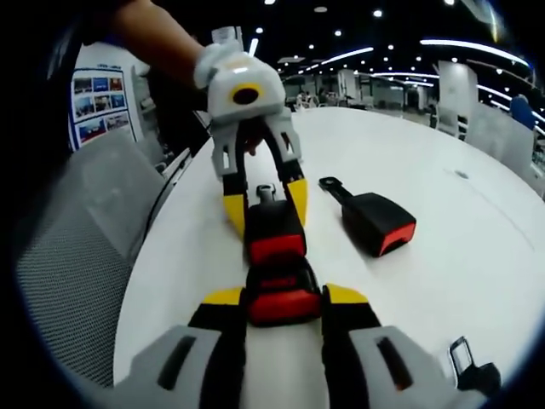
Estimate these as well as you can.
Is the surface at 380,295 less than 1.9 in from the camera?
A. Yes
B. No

B

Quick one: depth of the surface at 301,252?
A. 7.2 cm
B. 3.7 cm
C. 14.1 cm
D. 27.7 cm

C

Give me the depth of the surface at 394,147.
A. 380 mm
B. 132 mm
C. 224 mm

A

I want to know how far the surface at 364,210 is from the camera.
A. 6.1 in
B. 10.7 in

A

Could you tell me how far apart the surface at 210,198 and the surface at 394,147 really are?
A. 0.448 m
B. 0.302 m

A

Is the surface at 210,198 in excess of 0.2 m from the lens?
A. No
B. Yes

B

